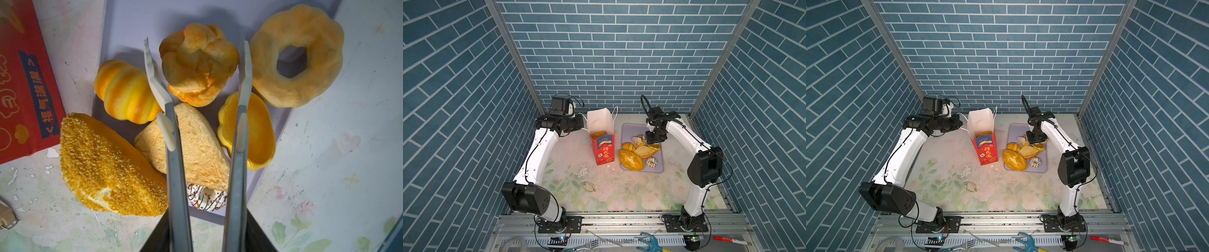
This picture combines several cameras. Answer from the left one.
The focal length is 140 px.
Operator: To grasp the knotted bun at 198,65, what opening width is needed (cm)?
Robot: 8.1 centimeters
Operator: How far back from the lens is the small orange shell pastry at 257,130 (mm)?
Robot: 170 millimeters
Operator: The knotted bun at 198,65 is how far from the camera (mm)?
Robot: 157 millimeters
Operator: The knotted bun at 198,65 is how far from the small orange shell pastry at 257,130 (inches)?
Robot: 3.9 inches
